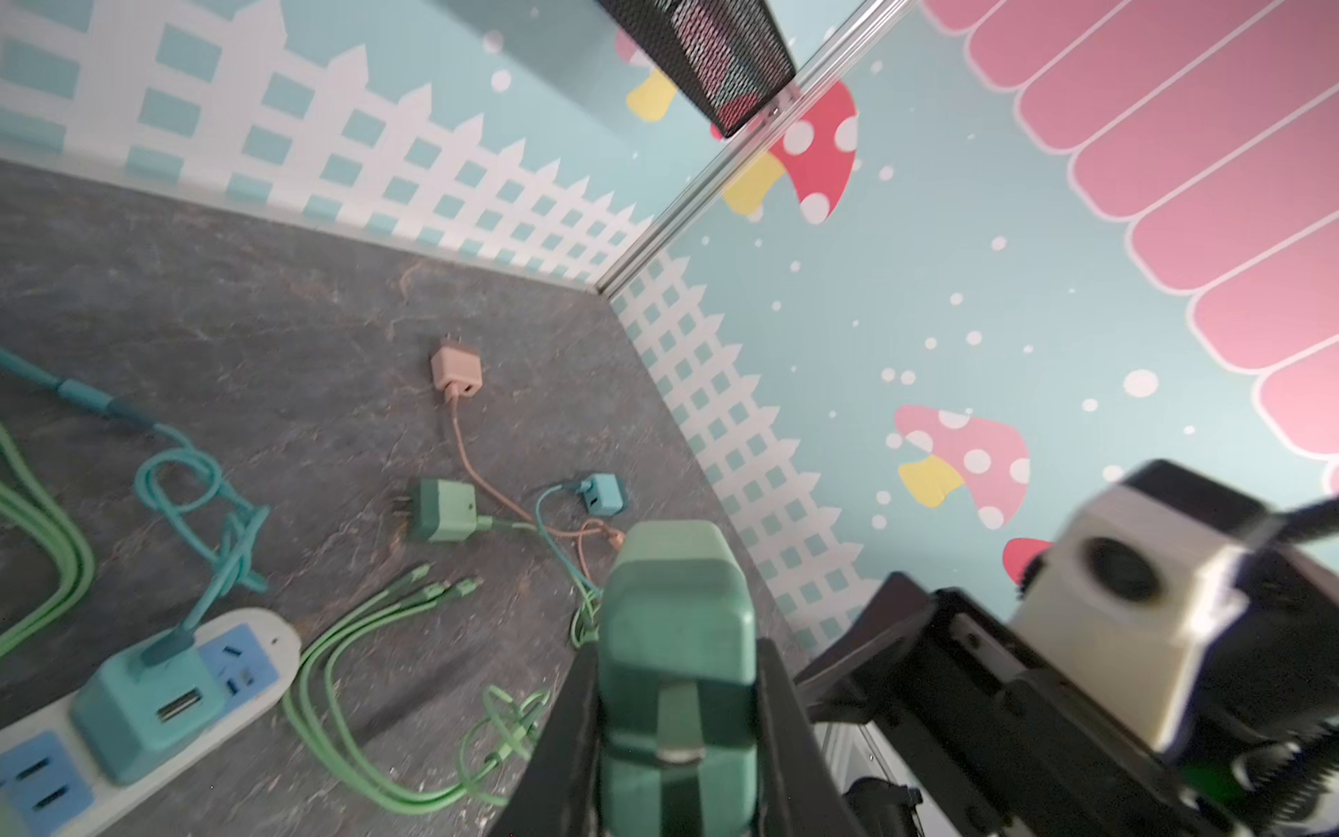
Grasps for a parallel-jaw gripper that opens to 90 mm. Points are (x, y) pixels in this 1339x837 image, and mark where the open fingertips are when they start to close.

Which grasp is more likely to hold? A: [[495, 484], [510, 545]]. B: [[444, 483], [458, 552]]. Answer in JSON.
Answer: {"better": "B", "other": "slips"}

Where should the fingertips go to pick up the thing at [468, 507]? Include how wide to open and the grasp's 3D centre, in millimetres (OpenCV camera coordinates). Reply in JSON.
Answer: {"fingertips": [[430, 469], [439, 569]], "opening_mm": 83, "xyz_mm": [-200, 87, 383]}

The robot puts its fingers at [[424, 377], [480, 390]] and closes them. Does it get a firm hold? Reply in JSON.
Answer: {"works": true}

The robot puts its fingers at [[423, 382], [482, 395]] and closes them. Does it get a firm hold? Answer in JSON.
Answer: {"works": true}

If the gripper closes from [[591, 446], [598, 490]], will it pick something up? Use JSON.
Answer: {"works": false, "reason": "finger_hits_object"}

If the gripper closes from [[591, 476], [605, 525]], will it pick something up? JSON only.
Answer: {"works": true}

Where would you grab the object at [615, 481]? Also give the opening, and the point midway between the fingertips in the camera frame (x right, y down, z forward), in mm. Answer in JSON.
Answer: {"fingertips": [[586, 473], [612, 524]], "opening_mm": 64, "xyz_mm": [-93, 104, 550]}

